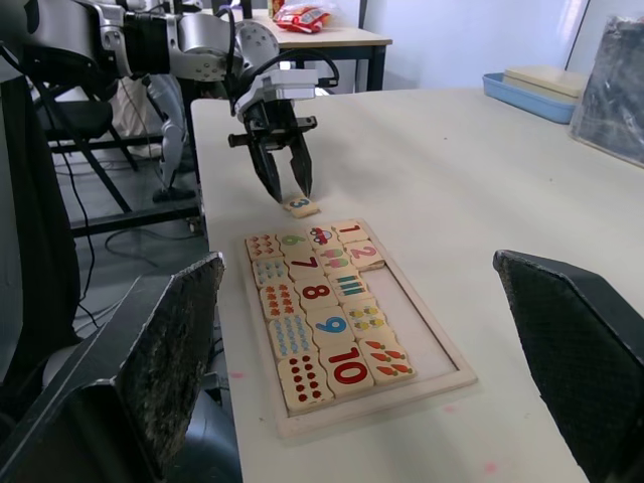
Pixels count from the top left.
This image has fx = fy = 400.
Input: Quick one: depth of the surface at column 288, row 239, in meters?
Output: 0.363
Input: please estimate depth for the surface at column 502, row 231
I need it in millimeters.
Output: 383
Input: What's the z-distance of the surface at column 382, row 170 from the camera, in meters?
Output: 0.494
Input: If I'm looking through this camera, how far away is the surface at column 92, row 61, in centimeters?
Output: 35.1
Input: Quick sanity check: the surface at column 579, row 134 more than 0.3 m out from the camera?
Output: Yep.
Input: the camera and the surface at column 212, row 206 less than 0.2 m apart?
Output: Nope.
